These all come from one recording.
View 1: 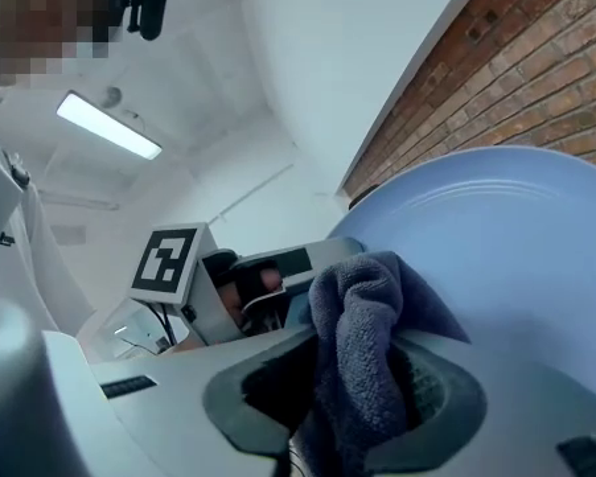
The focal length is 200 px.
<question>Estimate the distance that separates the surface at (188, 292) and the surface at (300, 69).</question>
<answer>1.60 m.</answer>
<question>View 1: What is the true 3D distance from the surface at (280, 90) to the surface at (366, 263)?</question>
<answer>2.47 m.</answer>
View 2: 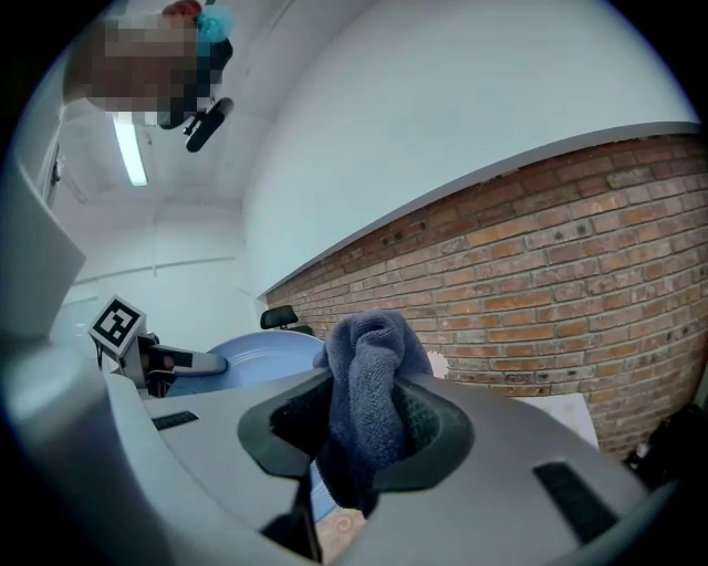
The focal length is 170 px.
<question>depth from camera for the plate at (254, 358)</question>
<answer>0.22 m.</answer>
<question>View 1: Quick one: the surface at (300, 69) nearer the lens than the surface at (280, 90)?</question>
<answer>Yes.</answer>
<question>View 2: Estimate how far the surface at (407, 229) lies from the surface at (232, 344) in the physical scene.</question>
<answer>0.72 m.</answer>
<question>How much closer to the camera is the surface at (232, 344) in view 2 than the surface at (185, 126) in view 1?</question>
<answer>2.37 m.</answer>
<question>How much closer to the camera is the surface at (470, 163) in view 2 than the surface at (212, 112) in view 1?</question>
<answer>2.25 m.</answer>
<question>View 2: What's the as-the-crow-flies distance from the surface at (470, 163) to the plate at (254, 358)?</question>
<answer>0.70 m.</answer>
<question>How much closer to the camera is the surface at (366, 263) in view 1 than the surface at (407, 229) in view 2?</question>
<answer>0.60 m.</answer>
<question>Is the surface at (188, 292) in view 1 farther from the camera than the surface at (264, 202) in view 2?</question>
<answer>No.</answer>
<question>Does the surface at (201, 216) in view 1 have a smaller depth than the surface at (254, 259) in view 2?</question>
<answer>No.</answer>
